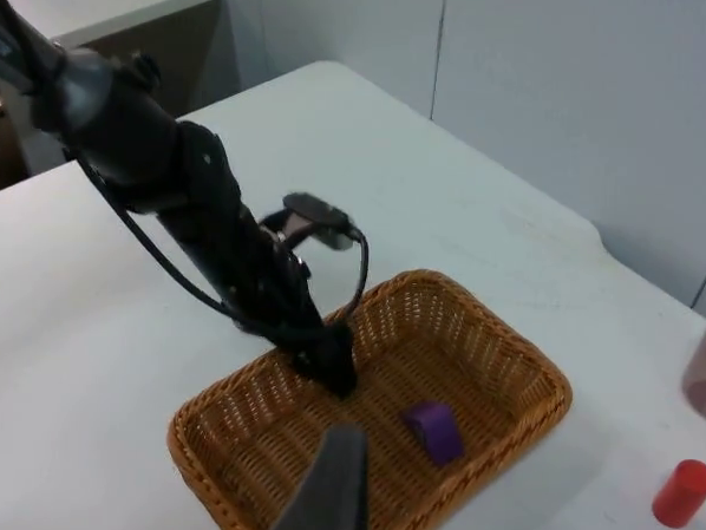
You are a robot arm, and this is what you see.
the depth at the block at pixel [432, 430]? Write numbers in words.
sixty centimetres
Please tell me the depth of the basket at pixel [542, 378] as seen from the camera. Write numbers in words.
sixty-one centimetres
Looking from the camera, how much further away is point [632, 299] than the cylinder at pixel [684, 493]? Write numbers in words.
twenty-one centimetres
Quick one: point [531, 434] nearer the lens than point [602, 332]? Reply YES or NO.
YES
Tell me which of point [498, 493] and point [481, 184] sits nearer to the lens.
point [498, 493]
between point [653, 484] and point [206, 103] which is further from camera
point [206, 103]
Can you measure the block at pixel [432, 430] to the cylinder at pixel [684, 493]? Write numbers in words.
nineteen centimetres
